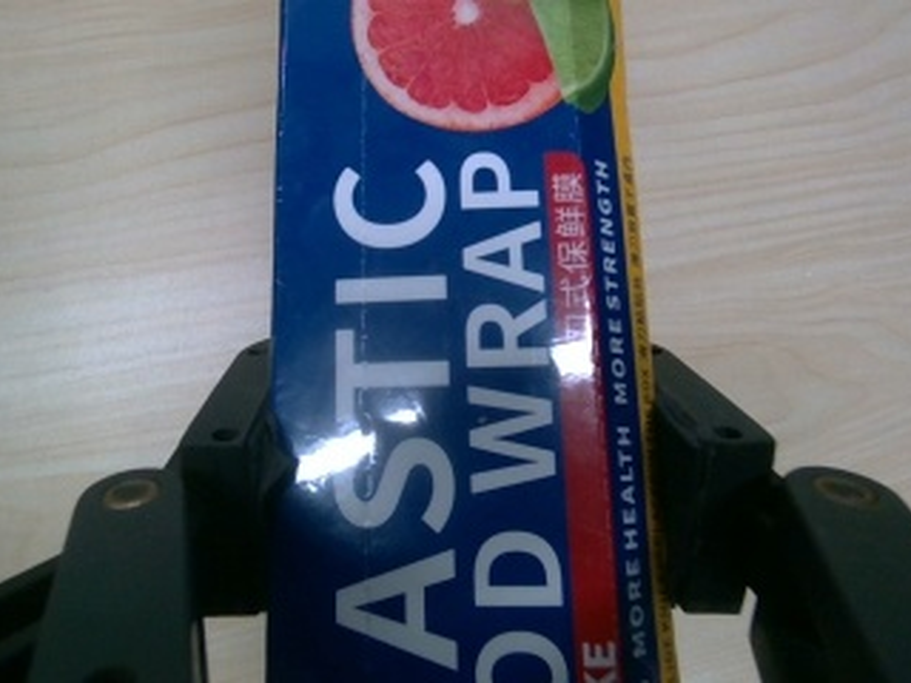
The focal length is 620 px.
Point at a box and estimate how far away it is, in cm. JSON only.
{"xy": [462, 544], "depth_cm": 7.5}
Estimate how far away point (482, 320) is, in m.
0.081
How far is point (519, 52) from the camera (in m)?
0.089
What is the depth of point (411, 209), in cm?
8.4
